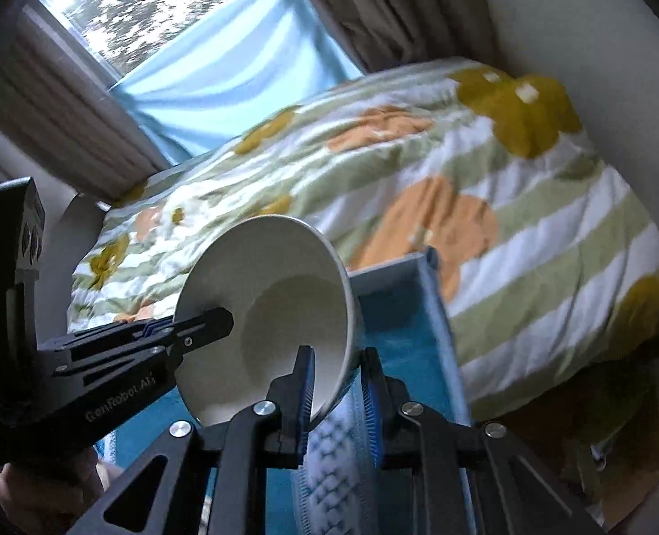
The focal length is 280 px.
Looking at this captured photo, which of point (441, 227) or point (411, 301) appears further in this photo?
point (441, 227)

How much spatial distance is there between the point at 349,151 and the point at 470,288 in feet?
1.355

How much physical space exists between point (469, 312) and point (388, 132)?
49.0 cm

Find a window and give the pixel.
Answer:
[123,14]

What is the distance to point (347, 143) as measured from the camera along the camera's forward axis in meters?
0.657

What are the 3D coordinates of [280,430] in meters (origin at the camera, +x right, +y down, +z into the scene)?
(-0.015, 0.047, 0.070)

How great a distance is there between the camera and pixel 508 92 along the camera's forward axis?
45.1 centimetres

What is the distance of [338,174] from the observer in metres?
0.575

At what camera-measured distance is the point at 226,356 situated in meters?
0.162

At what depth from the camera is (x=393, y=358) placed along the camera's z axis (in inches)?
7.81

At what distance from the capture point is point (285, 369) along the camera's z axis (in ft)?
0.517

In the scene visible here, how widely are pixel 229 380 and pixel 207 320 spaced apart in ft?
0.129

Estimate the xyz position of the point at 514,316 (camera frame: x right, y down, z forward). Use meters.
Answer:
(0.254, 0.064, 0.316)

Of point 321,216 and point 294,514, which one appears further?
point 321,216

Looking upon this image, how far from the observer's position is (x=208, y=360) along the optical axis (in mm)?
152

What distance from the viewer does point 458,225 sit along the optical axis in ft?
1.441

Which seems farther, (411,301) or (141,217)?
(141,217)

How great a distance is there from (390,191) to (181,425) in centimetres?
56.2
